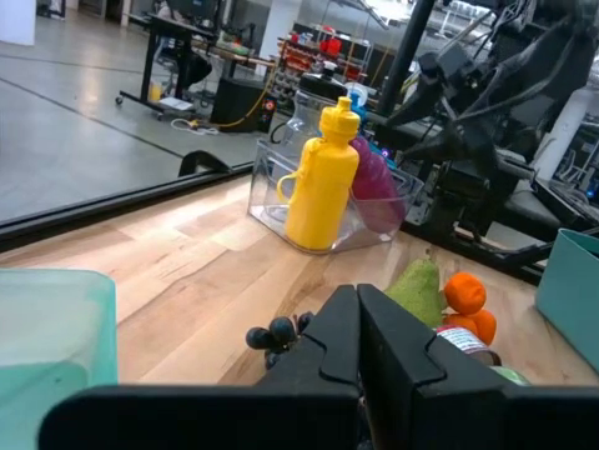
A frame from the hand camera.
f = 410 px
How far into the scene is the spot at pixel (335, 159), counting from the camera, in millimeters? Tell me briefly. From the lens, the spot at pixel (335, 159) is about 486mm away.
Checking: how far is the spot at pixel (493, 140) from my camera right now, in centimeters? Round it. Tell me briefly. In this image, the depth of the spot at pixel (493, 140) is roughly 47cm.
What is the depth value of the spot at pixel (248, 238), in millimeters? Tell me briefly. Relative to the camera, the spot at pixel (248, 238) sits at a depth of 515mm.
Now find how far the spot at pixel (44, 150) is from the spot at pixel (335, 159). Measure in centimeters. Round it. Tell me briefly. From the spot at pixel (335, 159) to the spot at pixel (44, 150) it is 272cm.
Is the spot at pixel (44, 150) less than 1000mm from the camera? No
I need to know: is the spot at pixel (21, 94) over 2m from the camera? Yes
